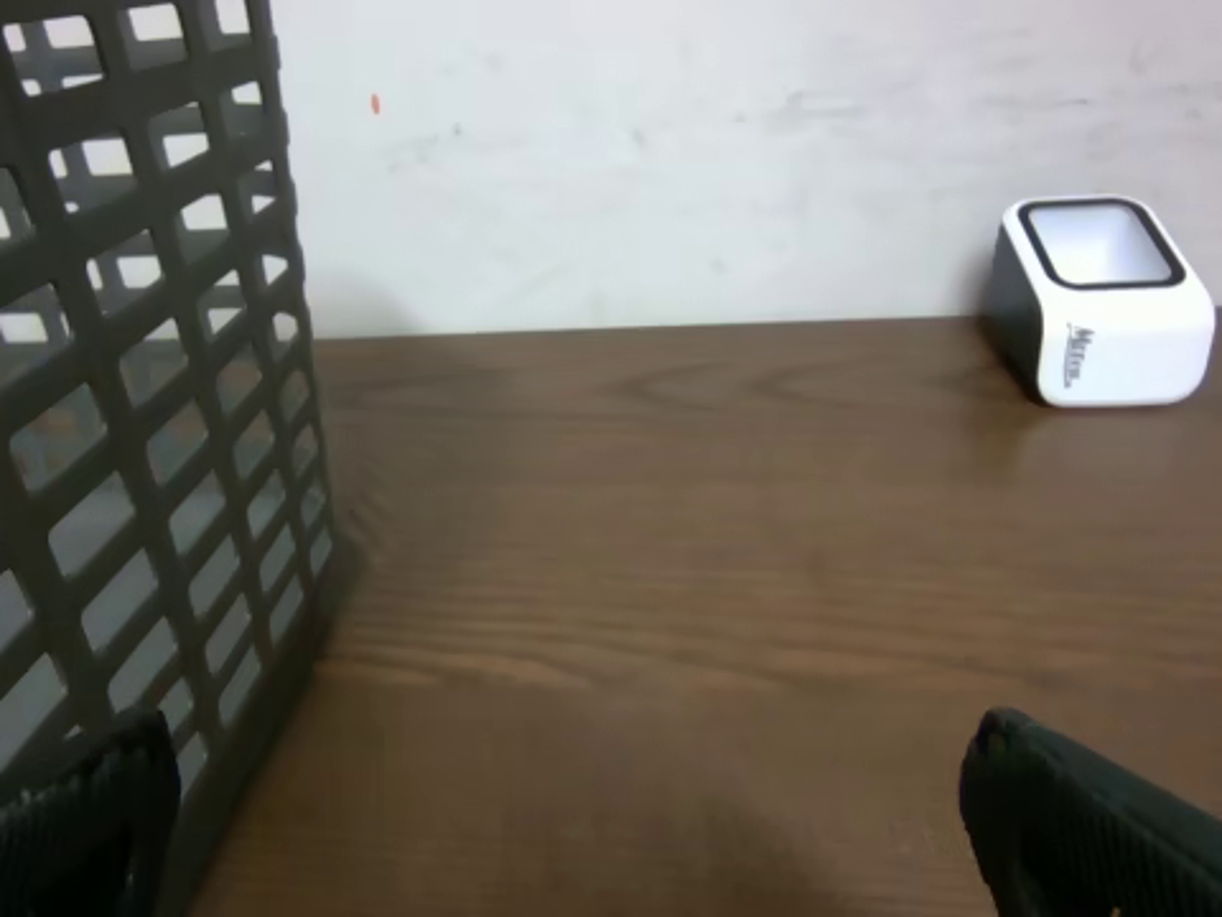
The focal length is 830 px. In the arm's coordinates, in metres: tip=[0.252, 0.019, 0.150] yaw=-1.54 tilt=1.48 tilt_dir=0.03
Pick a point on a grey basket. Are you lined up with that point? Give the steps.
Grey basket: pixel (39, 520)
Spot straight below the gripper: below the image
Offset right in the image ≈ -0.104 m
Offset up in the image ≈ 0.068 m
Image right, in the arm's axes = (cos(yaw), sin(yaw)) = (cos(-1.54), sin(-1.54)) = (0.031, -1.000)
Image up, in the arm's axes = (-sin(yaw), cos(yaw)) = (1.000, 0.031)
Move = offset right × image right + offset up × image up = -0.104 × (0.031, -1.000) + 0.068 × (1.000, 0.031) = (0.065, 0.106) m
New position = tip + move = (0.252, 0.019) + (0.065, 0.106) = (0.317, 0.125) m
Distance to move = √(0.065² + 0.106²) = 0.124 m
Lined up (within 0.02 m)? 0.124 ≥ 0.02, so no
